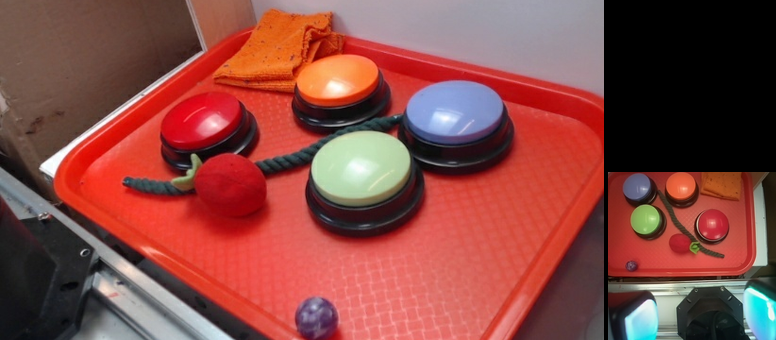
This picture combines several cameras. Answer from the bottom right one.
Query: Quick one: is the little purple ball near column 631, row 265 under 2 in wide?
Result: yes
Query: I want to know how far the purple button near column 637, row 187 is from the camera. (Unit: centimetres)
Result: 26.7 cm or so.
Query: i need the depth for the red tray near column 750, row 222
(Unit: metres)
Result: 0.302 m.
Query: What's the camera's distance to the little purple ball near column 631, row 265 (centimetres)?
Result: Roughly 27.4 cm from the viewpoint.
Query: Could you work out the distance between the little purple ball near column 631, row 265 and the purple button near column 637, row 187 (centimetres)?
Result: It comes to 18.7 cm.
